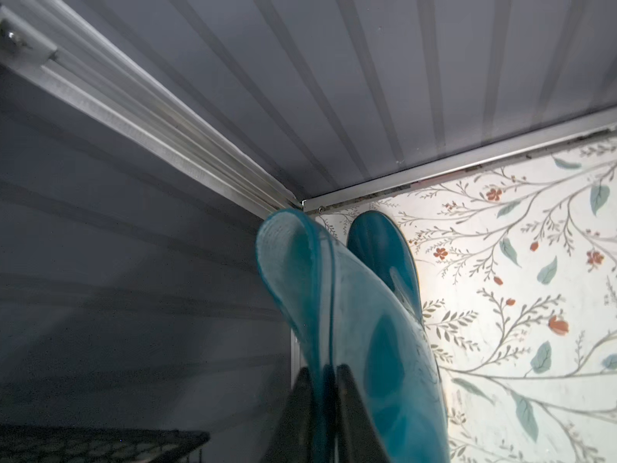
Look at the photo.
### What is the depth value of pixel (x=318, y=87)?
approx. 10.6 inches

### Range to pixel (x=59, y=403)?
approx. 7.5 inches

### Report the depth value at pixel (x=569, y=95).
approx. 10.8 inches

